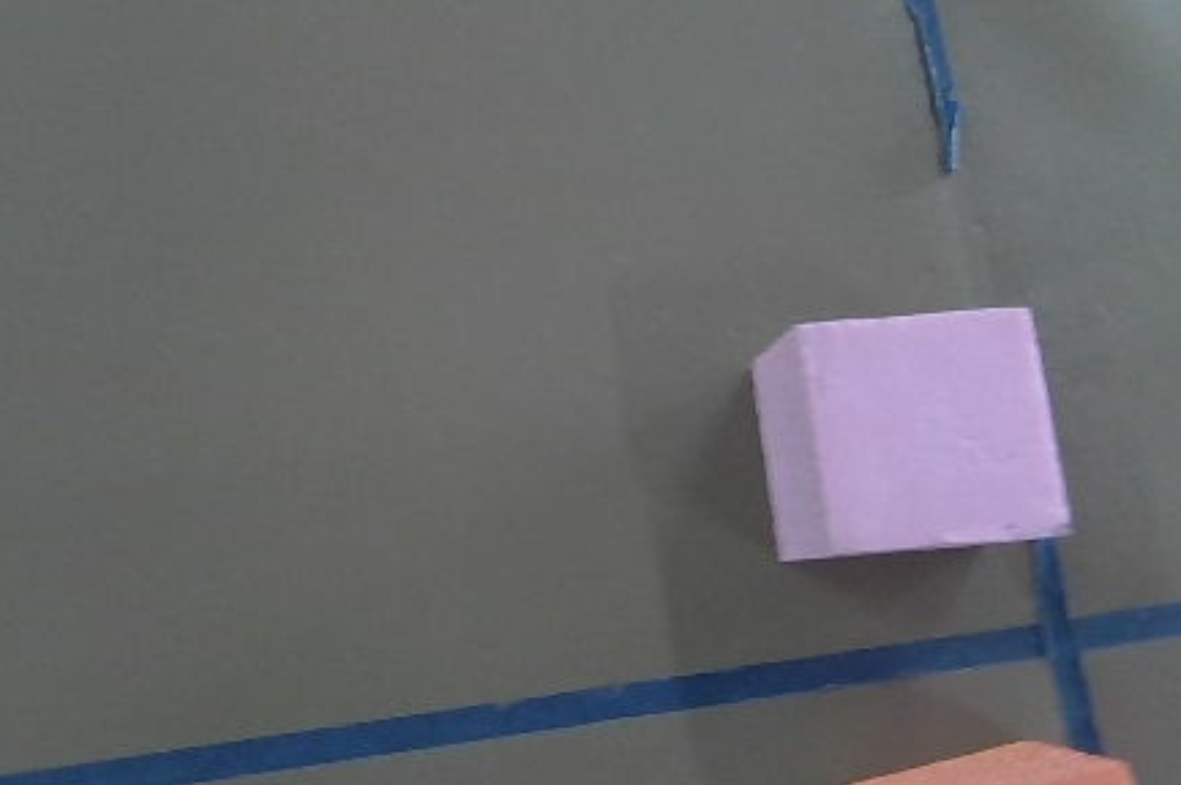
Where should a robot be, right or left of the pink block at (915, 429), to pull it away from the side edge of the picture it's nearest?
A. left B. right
A. left
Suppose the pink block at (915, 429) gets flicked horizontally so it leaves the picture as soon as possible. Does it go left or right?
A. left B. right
B. right
